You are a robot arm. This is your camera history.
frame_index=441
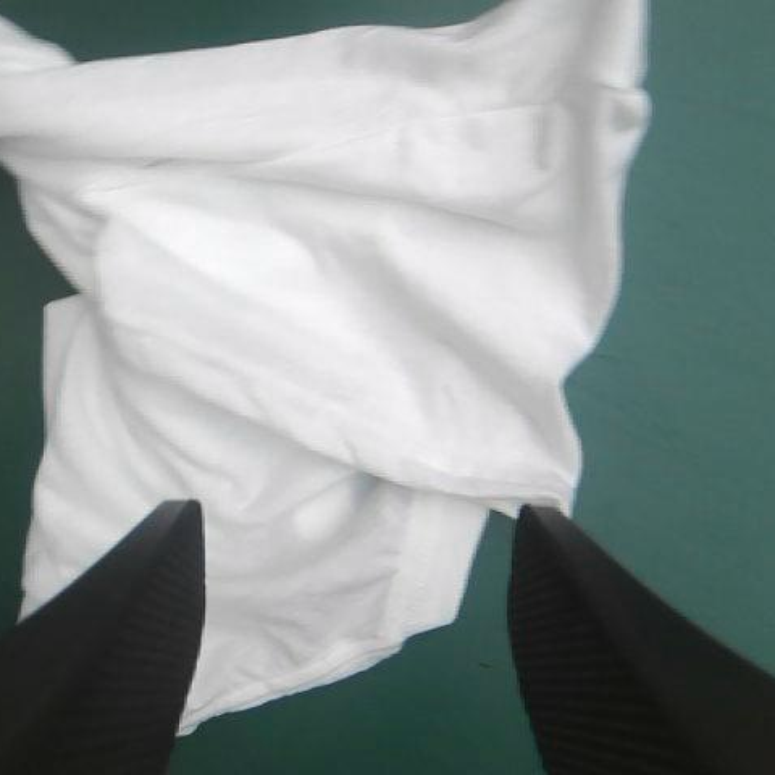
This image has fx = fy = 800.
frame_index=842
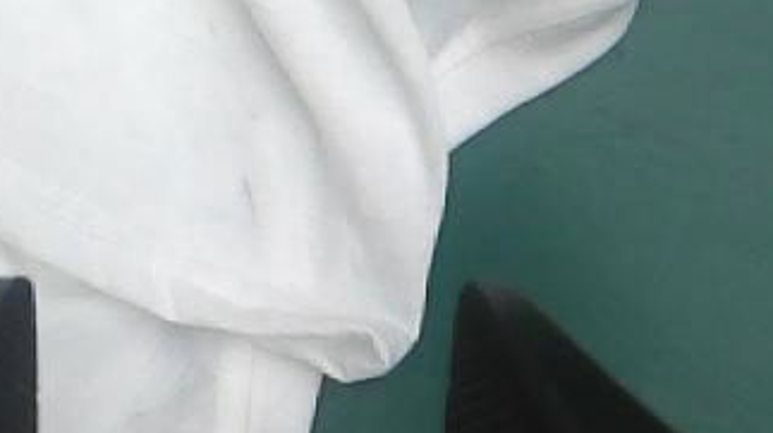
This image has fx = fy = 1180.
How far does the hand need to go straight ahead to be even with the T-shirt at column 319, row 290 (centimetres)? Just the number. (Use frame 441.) 18.1
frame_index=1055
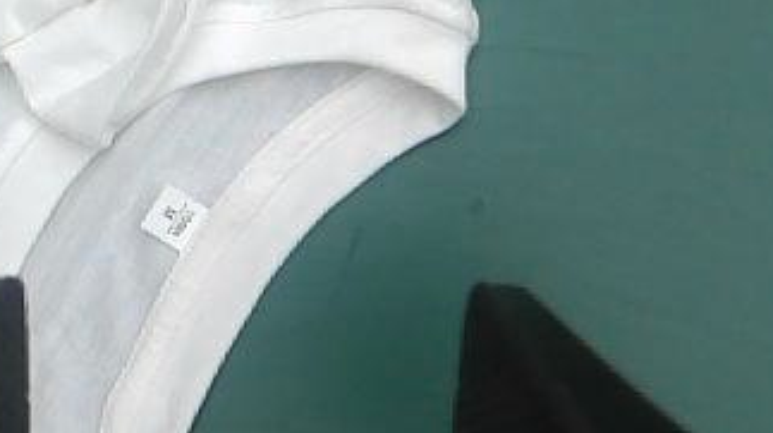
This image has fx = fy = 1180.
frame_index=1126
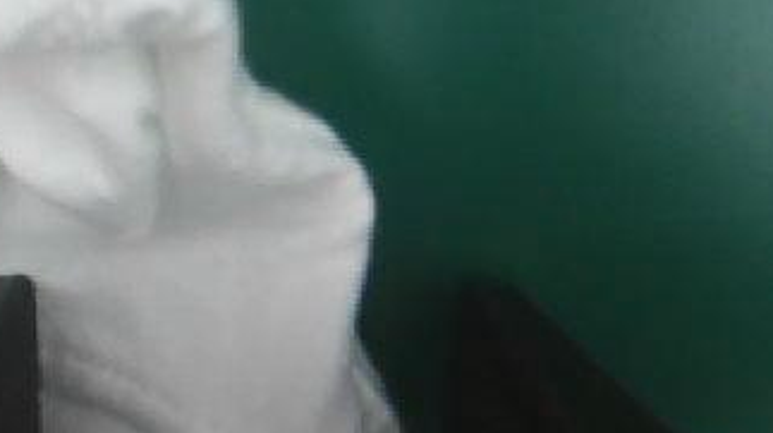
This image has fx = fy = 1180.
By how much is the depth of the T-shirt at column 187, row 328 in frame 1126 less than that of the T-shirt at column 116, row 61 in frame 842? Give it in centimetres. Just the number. 20.2
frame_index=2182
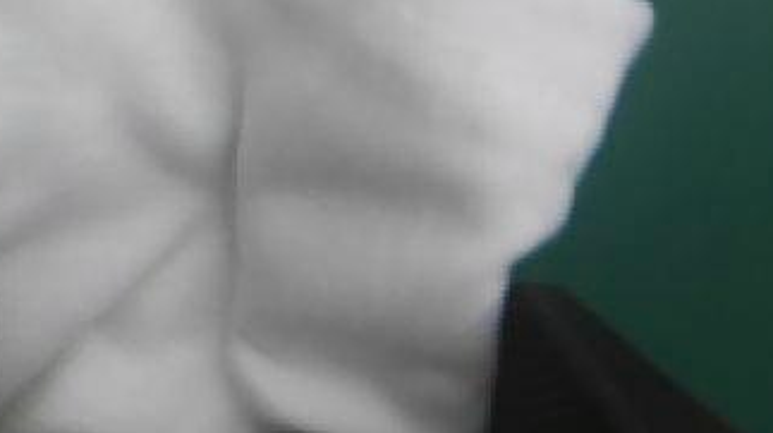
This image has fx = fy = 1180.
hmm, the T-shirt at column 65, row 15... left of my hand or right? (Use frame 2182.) left
